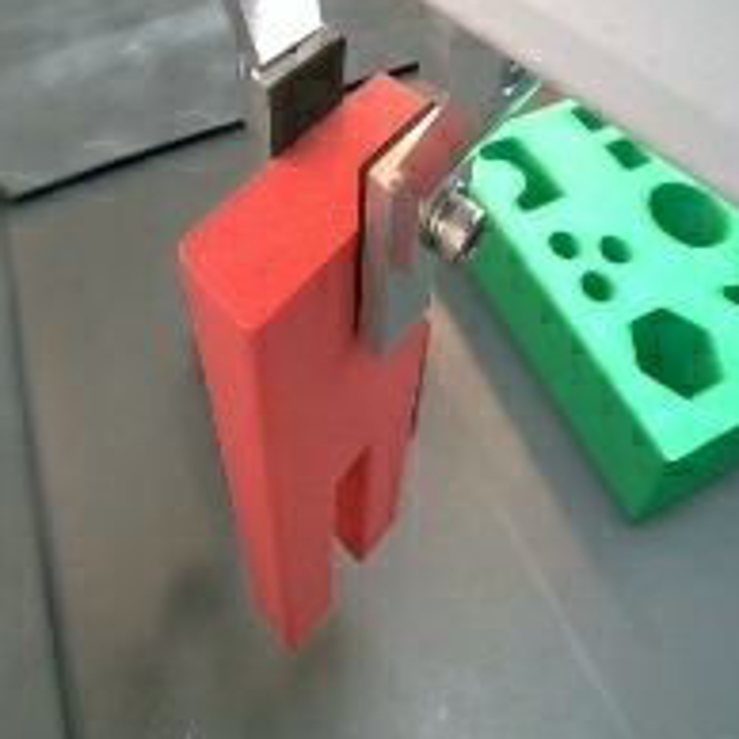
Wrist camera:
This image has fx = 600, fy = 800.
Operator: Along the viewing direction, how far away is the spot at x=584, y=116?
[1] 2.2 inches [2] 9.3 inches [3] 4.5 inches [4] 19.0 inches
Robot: 4
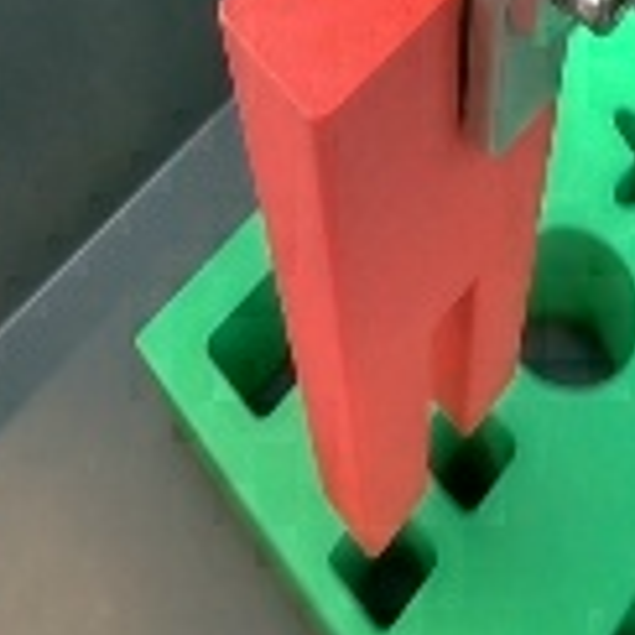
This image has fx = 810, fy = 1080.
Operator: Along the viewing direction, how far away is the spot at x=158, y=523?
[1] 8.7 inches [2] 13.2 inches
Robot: 2
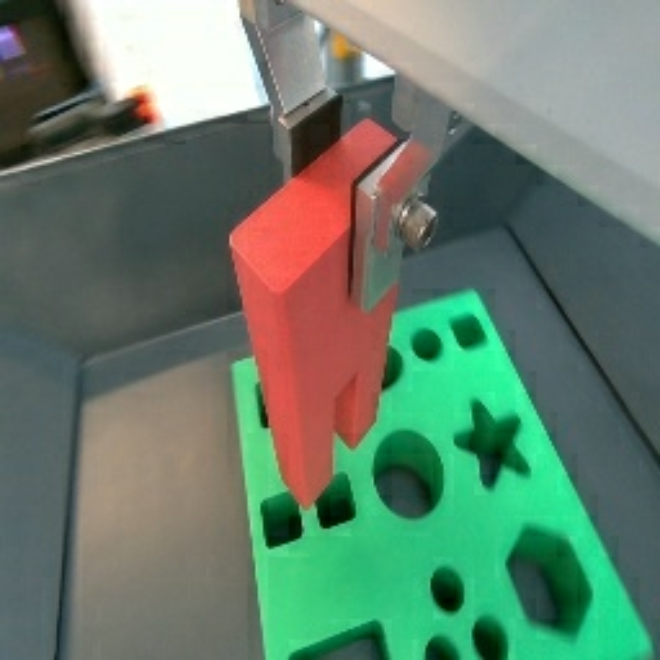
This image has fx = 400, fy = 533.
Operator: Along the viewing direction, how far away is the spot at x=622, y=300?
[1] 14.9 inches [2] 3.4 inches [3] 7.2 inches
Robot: 1
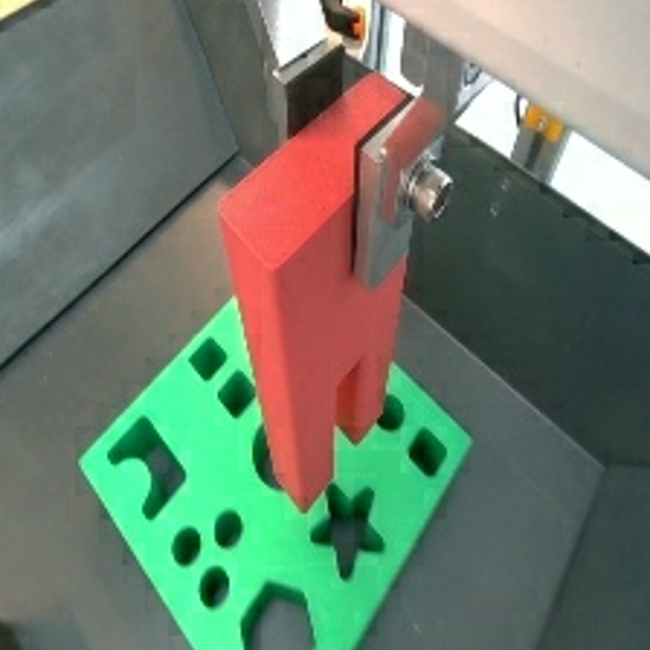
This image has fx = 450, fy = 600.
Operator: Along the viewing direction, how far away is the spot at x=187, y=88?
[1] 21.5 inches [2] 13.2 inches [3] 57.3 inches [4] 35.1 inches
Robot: 1
